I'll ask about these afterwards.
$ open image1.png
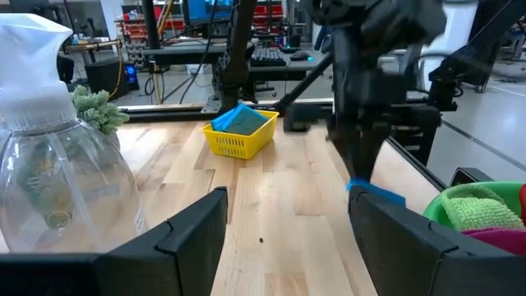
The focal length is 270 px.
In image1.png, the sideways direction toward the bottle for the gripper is left.
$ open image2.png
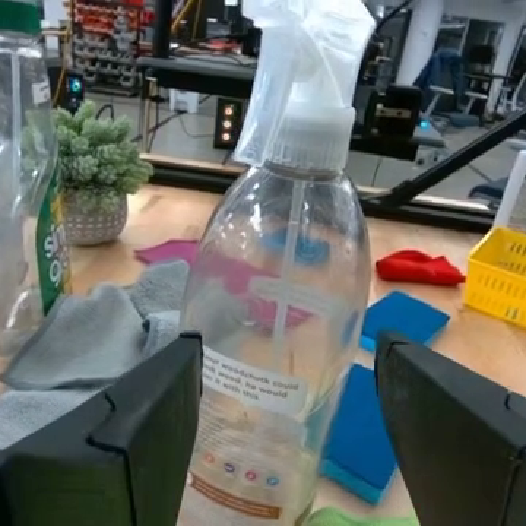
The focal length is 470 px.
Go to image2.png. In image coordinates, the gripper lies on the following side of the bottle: right.
